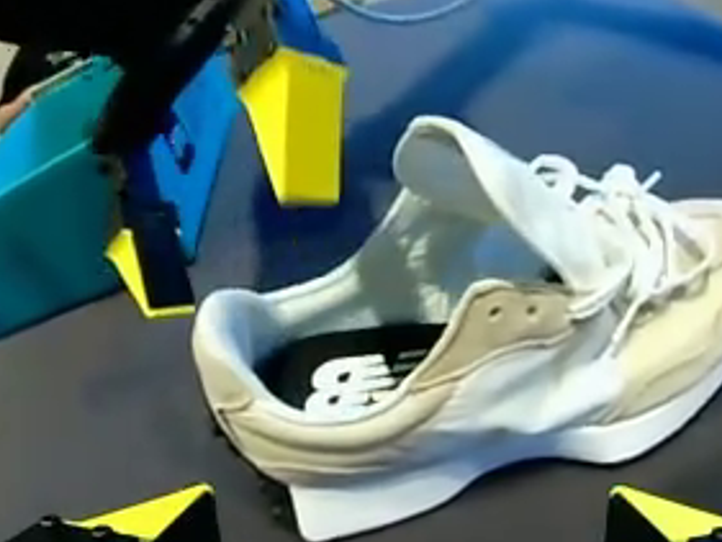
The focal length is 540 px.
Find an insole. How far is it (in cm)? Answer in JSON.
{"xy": [332, 373], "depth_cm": 24.3}
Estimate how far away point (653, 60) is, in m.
0.502
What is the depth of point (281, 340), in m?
0.240
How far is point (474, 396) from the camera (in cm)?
19.2
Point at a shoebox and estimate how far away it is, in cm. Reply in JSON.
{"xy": [14, 250], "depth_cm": 39.6}
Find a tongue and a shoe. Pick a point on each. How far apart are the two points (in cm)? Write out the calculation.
Tongue: pixel (510, 199), depth ≈ 16.7 cm
Shoe: pixel (538, 309), depth ≈ 18.5 cm
Gap across the image ≈ 3.7 cm
Depth gap = 18.5 - 16.7 = 1.8 cm
Total distance = sqrt(gap across the image^2 + depth gap^2) = sqrt(3.7^2 + 1.8^2) = 4.1 cm
